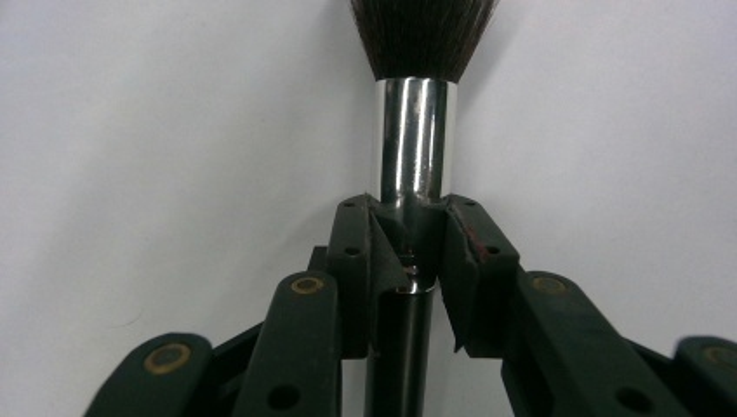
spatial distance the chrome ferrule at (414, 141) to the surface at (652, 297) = 85 millimetres
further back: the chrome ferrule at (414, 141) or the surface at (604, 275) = the surface at (604, 275)
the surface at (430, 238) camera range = 89 millimetres
